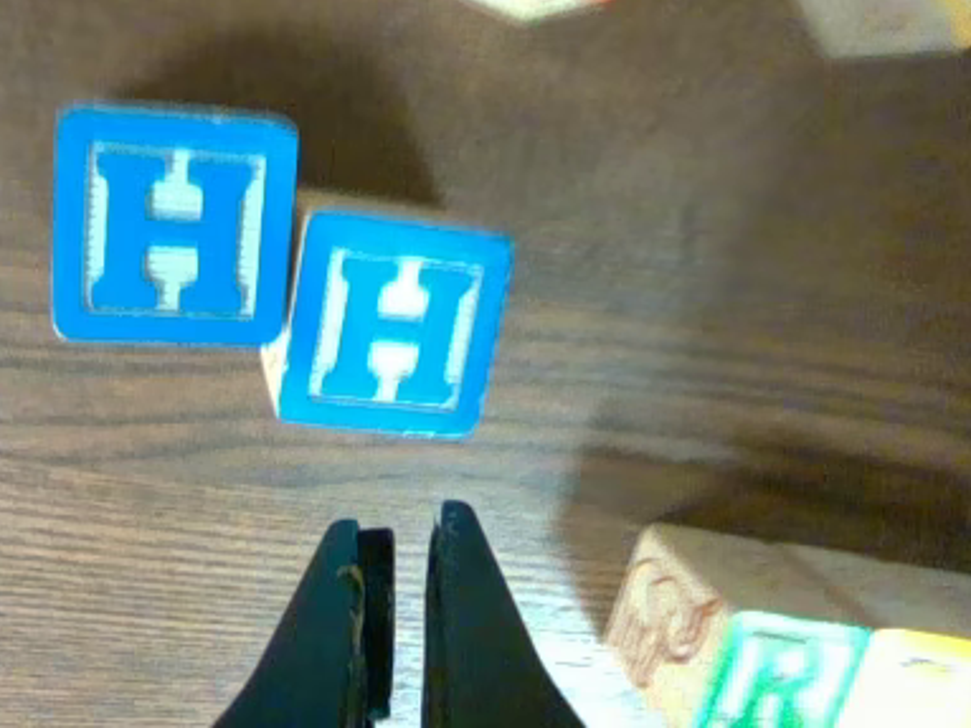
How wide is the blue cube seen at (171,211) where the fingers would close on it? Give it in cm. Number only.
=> 3.0
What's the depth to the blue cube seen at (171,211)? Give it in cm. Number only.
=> 10.9
